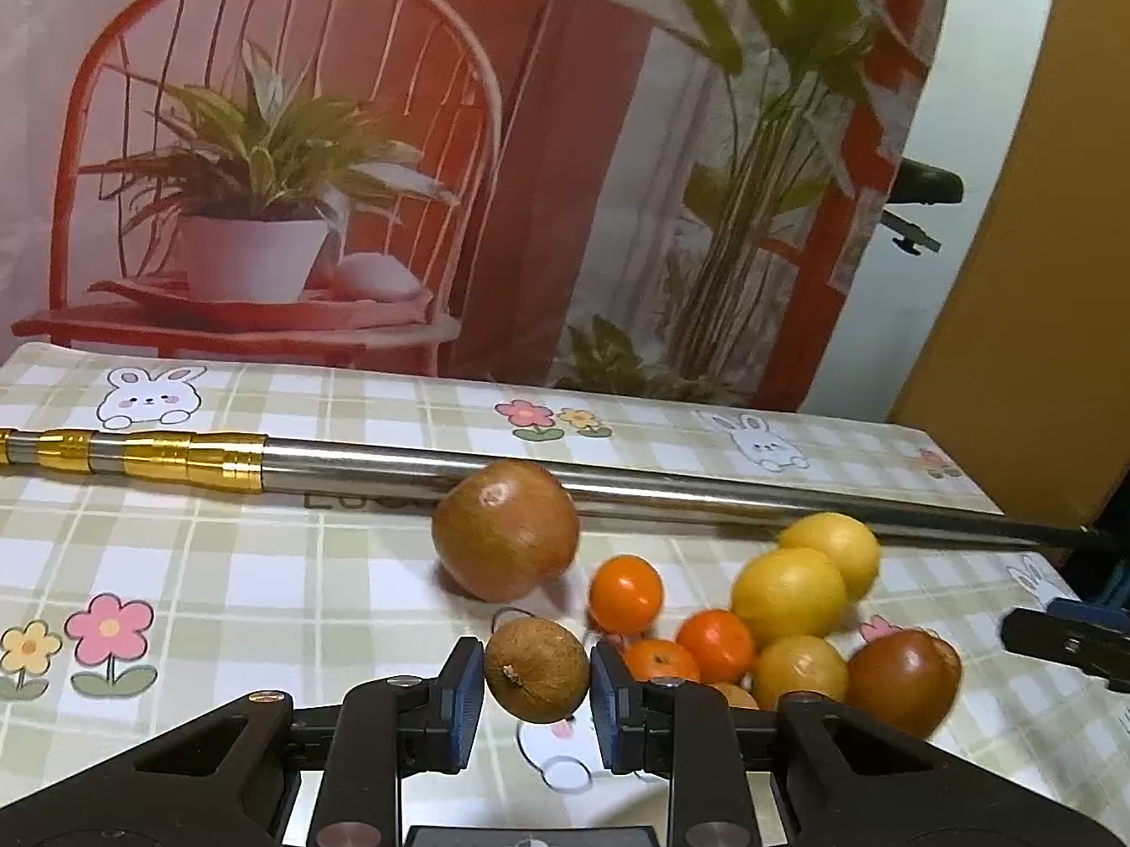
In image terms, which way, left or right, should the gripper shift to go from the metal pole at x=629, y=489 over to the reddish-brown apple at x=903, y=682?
right
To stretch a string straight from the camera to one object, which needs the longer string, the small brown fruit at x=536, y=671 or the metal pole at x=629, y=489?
the metal pole
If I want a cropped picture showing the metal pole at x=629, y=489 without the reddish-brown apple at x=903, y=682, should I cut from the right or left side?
right
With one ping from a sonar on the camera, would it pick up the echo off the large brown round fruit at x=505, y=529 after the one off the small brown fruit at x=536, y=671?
yes
